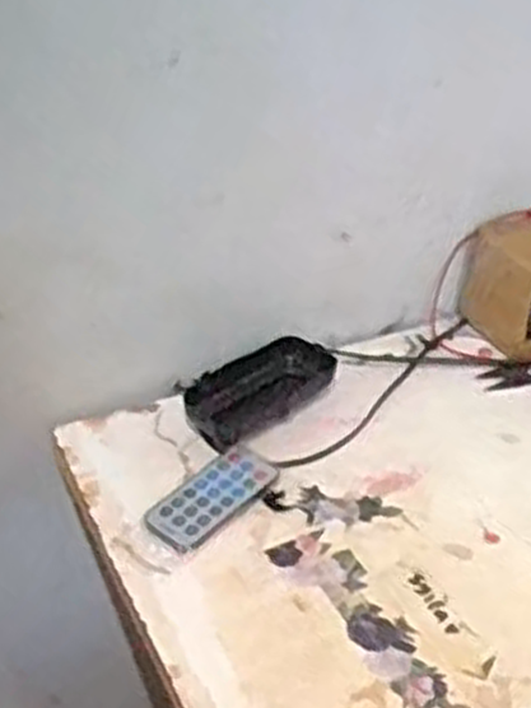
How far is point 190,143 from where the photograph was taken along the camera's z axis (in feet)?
1.978

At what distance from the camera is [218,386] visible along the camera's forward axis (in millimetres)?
668

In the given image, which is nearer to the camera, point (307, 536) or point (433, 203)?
point (307, 536)

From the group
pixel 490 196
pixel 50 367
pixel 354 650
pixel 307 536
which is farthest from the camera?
pixel 490 196

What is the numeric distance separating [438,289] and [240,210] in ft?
0.595

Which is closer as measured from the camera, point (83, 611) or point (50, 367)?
point (50, 367)

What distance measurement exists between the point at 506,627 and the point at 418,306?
279 millimetres

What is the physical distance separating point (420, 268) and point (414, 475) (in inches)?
6.66

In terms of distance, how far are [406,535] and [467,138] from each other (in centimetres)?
27.3

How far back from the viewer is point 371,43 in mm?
618

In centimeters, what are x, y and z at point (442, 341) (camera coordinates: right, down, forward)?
(12.7, -0.9, 73.2)

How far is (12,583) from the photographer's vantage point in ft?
2.404

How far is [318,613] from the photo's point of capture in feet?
1.782

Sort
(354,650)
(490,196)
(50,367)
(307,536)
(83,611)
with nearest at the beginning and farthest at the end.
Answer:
(354,650) → (307,536) → (50,367) → (490,196) → (83,611)

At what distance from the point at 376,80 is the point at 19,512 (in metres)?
0.372

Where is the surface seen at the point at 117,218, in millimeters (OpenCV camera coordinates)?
(-89, -81, 614)

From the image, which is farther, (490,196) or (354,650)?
(490,196)

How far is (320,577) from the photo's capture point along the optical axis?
1.849 feet

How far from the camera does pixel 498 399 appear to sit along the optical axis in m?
0.683

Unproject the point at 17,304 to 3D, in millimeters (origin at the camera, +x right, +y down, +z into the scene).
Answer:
(-147, -29, 604)

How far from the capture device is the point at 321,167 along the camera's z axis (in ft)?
2.139

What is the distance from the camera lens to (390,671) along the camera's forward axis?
51.1 centimetres

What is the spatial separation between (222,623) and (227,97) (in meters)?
0.298
